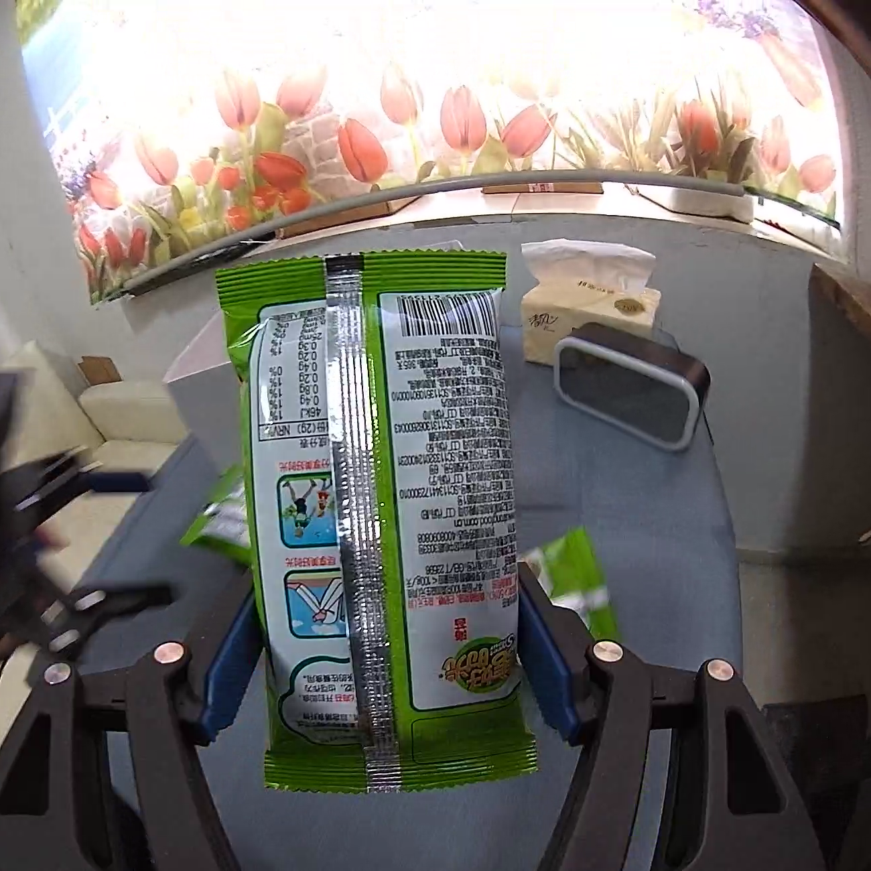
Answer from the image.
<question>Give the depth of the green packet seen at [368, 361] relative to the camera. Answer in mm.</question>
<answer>93 millimeters</answer>
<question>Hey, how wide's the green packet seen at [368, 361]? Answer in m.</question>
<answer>0.061 meters</answer>
